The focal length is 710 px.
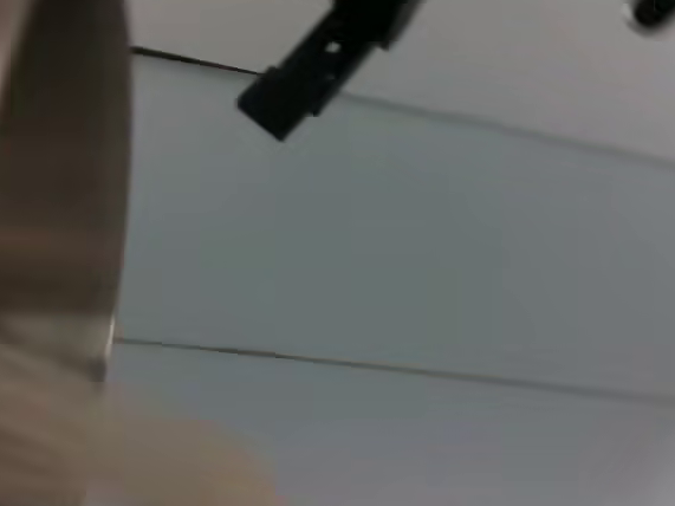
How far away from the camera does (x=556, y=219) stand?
2.067 feet

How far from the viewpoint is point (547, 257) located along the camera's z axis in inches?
24.10

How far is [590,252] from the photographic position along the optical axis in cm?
61.9

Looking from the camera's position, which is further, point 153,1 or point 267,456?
point 153,1

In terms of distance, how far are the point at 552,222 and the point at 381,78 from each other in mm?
198

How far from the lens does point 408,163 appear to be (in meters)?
0.63

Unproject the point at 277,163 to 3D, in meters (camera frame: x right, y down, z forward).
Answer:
(-0.052, -0.077, 0.619)

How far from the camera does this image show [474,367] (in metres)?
0.55

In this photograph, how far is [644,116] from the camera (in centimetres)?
64.7

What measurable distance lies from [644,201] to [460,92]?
19.3 centimetres

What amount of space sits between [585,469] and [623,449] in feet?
0.12

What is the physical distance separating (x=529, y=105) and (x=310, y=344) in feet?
0.97

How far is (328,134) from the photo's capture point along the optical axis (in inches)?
24.71

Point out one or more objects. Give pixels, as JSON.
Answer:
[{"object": "blurred cup wall", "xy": [44, 202]}]

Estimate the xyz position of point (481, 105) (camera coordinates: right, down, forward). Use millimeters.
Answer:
(130, -132, 640)

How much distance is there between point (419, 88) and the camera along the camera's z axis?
63.5 cm

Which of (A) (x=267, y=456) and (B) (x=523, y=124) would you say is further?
(B) (x=523, y=124)
